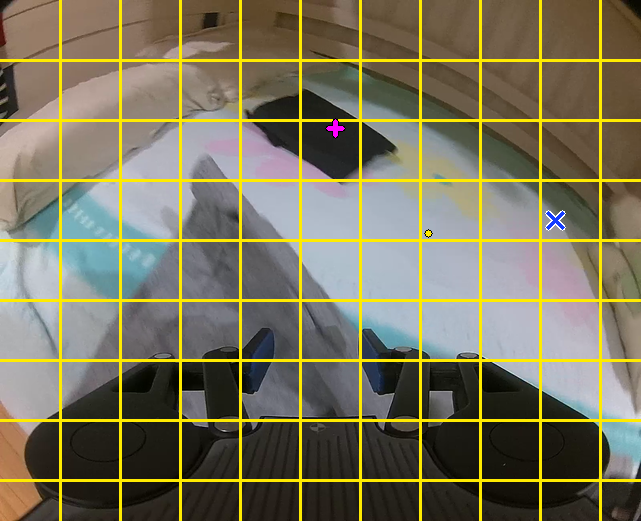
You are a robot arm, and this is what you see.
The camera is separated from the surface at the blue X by 773 mm.
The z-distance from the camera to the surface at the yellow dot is 496 mm.
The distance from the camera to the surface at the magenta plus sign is 576 mm.
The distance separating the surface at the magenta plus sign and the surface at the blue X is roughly 792 mm.
